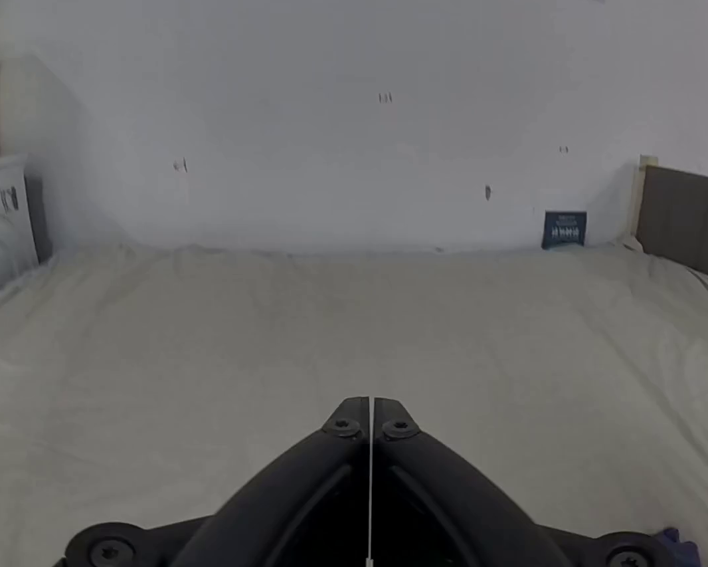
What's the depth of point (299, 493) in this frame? 6.9 cm
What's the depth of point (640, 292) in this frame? 75.4 cm
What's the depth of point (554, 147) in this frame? 107.2 cm
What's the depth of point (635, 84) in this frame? 97.1 cm
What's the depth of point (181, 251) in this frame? 106.4 cm
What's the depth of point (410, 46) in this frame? 95.7 cm
